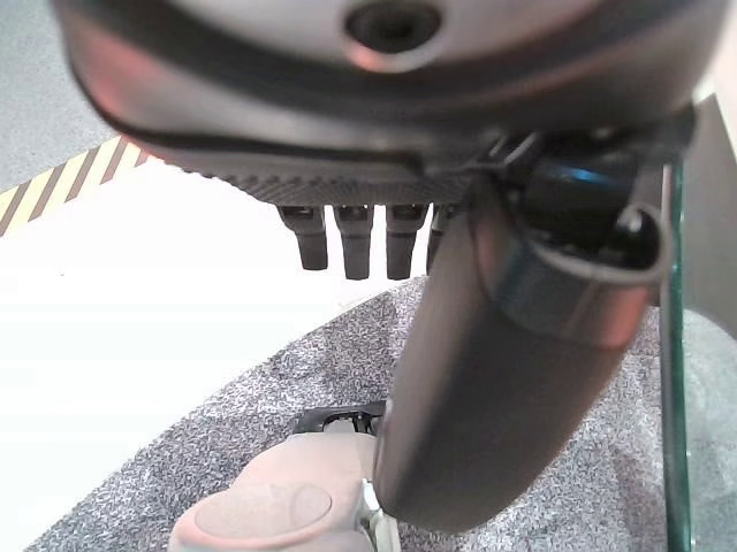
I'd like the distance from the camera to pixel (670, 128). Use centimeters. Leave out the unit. 4.5
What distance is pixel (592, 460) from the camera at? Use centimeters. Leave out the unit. 45.5
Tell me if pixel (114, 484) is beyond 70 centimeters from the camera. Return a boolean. False
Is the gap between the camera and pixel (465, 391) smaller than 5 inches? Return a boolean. True
